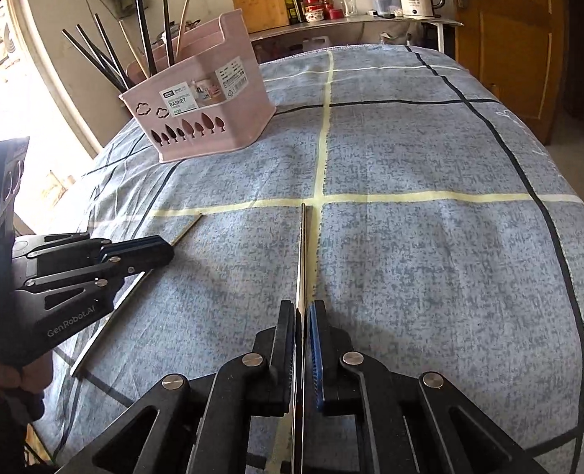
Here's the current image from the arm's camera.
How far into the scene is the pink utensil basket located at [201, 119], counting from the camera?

Approx. 0.232 metres.

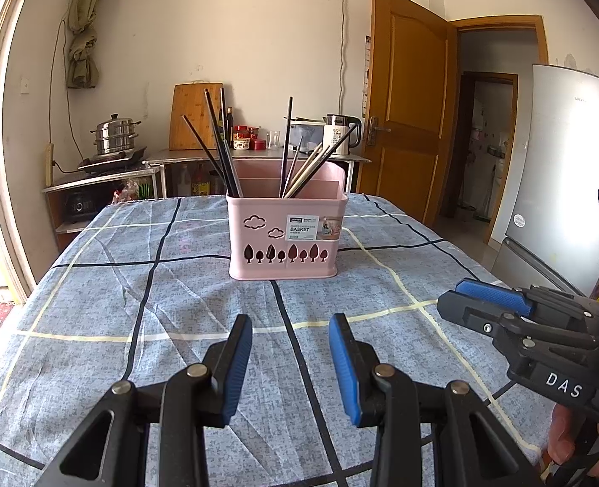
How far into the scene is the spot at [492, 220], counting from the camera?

Approx. 2.340 metres.

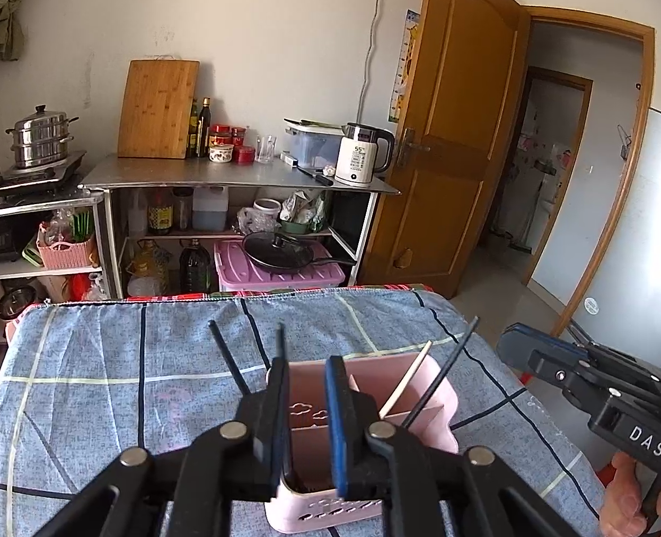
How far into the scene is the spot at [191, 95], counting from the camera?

Approx. 1.126 metres.

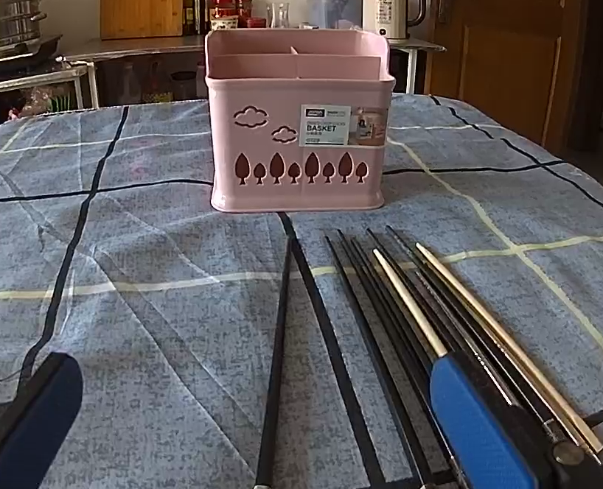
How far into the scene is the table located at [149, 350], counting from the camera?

Approx. 0.225 metres.

